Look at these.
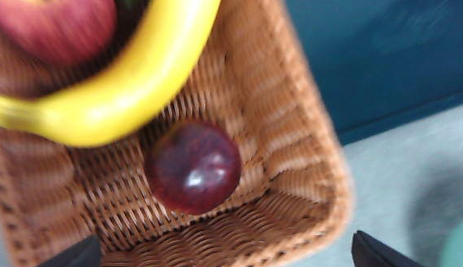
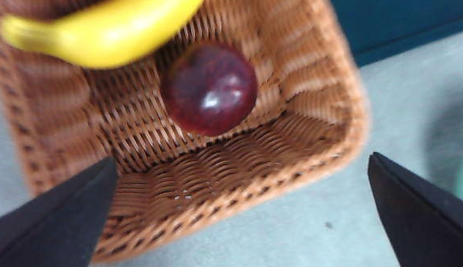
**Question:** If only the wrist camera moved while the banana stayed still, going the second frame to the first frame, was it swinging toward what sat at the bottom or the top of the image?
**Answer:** the top

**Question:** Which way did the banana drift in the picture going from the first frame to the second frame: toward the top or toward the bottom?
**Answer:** toward the top

